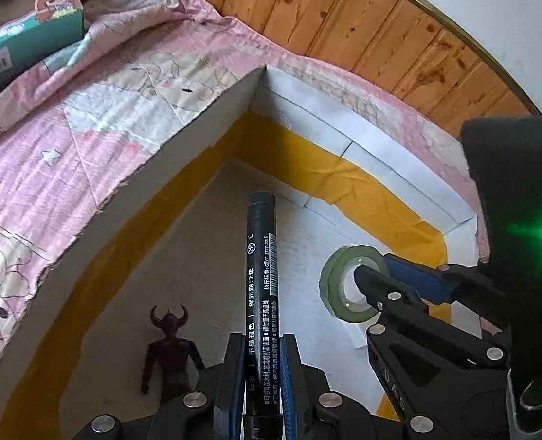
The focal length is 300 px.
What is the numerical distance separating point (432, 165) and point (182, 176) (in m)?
0.471

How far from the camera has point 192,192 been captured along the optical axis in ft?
0.792

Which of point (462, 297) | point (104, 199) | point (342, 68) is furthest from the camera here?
point (342, 68)

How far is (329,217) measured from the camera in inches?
12.12

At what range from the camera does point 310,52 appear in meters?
0.517

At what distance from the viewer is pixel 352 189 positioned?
27.2 cm

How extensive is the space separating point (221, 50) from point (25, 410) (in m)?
0.513

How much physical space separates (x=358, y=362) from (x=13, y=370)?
0.260 meters

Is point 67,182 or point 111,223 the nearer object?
point 111,223

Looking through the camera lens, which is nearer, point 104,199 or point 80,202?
point 104,199

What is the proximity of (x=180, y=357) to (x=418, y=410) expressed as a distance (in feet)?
0.551

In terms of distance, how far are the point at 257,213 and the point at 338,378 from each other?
0.175 meters

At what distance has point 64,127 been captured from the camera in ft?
0.865

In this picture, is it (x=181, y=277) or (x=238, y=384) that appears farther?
(x=181, y=277)

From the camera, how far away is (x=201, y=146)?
0.640 ft

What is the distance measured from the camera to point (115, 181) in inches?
9.95

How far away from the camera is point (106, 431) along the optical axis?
0.054 meters

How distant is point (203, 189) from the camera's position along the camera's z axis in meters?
0.270

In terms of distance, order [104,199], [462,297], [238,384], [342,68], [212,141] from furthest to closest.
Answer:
[342,68]
[212,141]
[462,297]
[104,199]
[238,384]

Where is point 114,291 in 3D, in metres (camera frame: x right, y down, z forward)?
(-0.101, 0.043, 0.169)

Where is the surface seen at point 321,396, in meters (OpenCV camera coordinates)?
(0.015, 0.051, 0.075)

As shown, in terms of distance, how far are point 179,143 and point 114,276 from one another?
8.6 cm

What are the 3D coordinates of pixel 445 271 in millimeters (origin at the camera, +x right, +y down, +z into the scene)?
(97, 25, 144)
